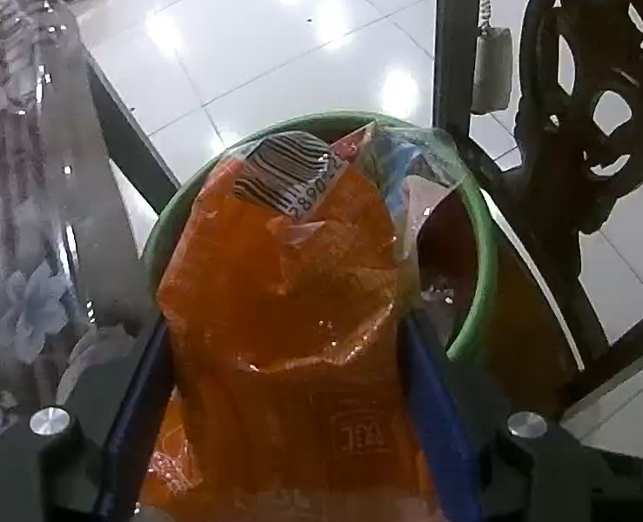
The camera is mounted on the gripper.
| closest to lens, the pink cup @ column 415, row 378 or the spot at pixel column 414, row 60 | Can't see any pink cup. |
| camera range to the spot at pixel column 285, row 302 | 107 millimetres. |
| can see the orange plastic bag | Yep. |
